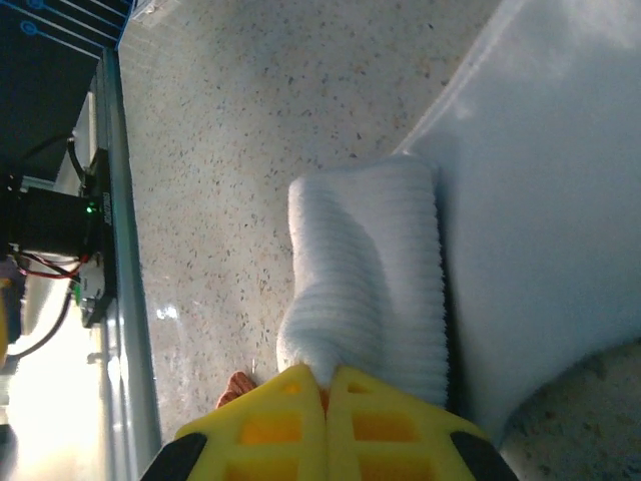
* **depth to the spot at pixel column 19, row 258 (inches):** 14.2
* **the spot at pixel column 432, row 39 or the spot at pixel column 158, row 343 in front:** spot at pixel column 432, row 39
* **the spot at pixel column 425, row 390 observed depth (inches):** 3.7
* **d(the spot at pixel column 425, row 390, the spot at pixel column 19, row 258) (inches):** 16.0
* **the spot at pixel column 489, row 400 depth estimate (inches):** 3.9
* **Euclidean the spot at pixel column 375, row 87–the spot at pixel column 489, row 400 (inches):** 4.5
